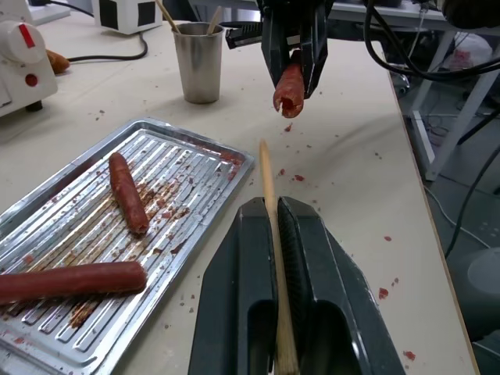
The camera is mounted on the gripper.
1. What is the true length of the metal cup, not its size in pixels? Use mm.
I'd guess 100 mm.
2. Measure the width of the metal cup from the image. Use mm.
Best guess: 53 mm.
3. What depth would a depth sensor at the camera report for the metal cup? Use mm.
About 373 mm from the camera.
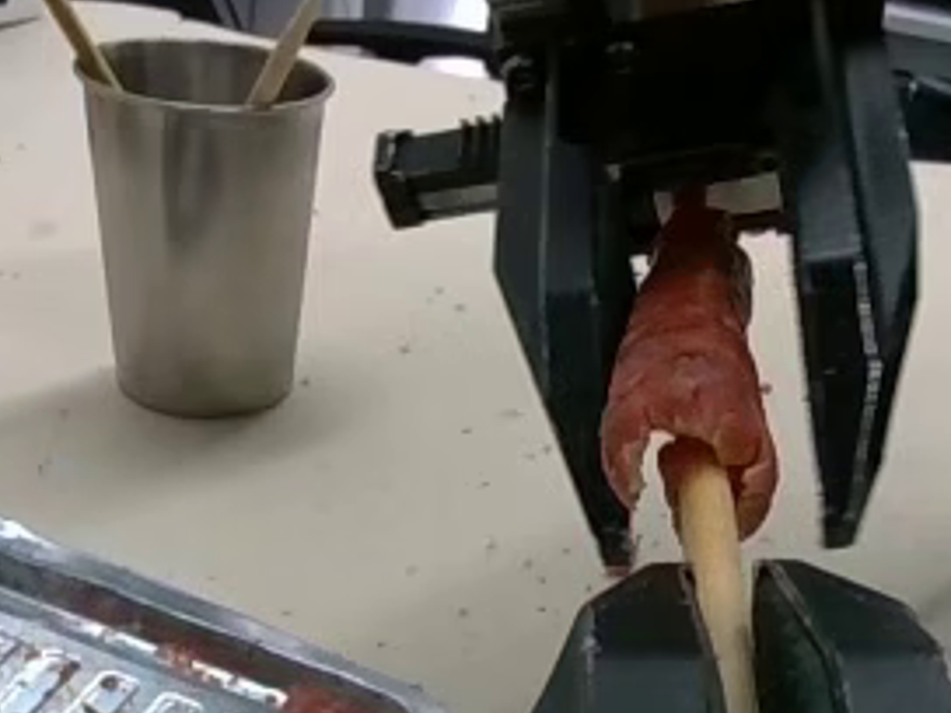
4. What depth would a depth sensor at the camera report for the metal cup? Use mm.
About 345 mm from the camera.
